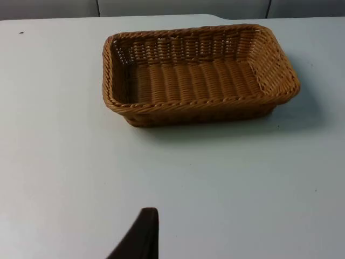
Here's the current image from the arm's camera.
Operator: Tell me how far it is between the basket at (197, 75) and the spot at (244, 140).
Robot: about 6.4 inches
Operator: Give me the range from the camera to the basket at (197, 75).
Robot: about 23.8 inches
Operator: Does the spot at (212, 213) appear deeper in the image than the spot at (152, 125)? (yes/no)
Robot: no
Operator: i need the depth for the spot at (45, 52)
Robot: about 25.8 inches
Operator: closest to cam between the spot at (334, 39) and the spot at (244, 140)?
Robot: the spot at (244, 140)
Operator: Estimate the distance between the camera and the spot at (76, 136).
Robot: about 20.3 inches
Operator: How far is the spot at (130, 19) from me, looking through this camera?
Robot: about 29.2 inches
